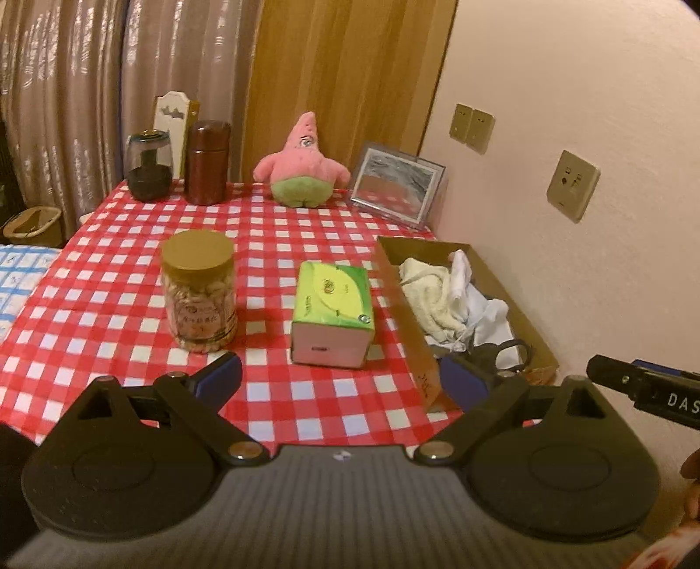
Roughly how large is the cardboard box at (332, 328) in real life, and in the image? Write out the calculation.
Actual span ≈ 13.9 cm
Edges: (329, 365), (338, 265)
Span in pixels = √((338 - 329)² + (365 - 265)²) = 100 px
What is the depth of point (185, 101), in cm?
104.5
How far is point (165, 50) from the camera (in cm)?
115.1
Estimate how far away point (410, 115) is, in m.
0.830
